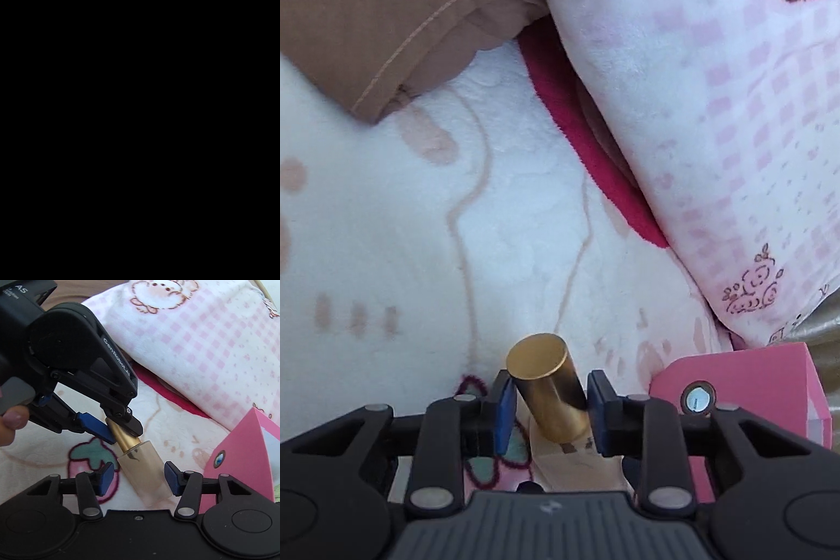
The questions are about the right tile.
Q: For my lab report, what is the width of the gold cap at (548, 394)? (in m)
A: Looks like 0.021 meters.
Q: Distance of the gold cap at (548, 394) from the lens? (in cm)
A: Around 14.0 centimeters.
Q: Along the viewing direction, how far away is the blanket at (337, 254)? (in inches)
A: Its depth is about 5.1 inches.
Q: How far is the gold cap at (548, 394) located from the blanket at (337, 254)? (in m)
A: 0.089 meters
